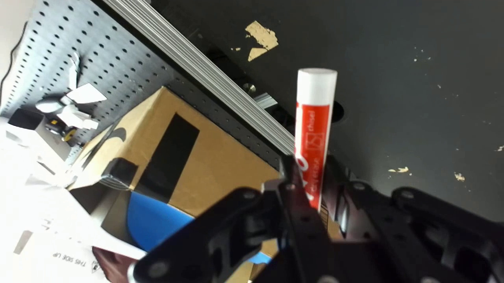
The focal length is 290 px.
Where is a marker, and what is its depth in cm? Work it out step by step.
Location: (314, 118)
Edges: (295, 136), (328, 141)
Size in pixels = √((328 - 295)² + (141 - 136)²) = 33 px
Real size ≈ 1.7 cm
Depth = focal length · real size / size in pixels = 290 · 1.7 / 33 = 14.9 cm
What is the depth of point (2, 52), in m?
0.578
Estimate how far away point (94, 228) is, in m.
0.516
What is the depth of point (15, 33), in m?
0.544
